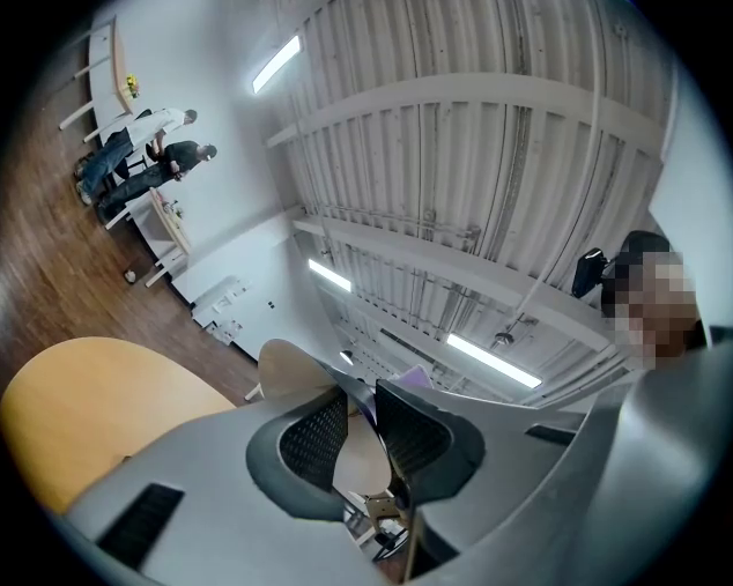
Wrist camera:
Prompt: Is point 496,325 more in the foreground than point 260,302? Yes or no?
Response: Yes.

Prompt: hey which is further back, point 279,335 or point 361,132
Response: Point 279,335.

Prompt: Need depth of point 472,153 from the camera.
Response: 1.13 m.

